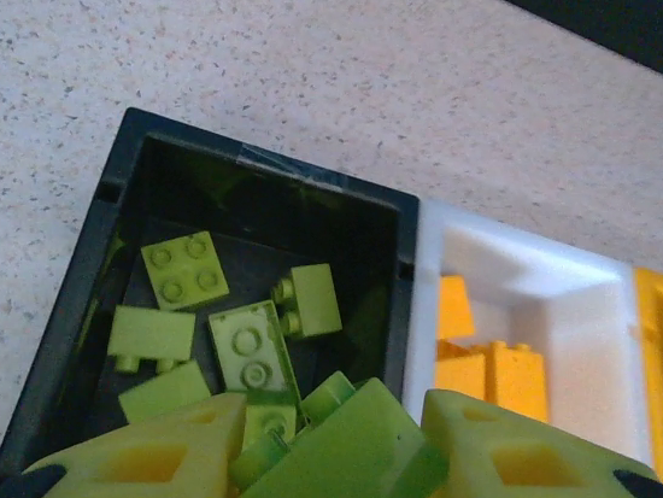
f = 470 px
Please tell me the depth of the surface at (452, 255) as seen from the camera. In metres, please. 0.224 m
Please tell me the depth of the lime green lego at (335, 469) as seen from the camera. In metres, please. 0.074 m
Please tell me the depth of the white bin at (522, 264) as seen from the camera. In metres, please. 0.227 m
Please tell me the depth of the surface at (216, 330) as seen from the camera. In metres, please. 0.217 m
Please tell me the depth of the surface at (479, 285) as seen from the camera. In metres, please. 0.260 m
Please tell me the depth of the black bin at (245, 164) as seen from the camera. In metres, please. 0.178 m
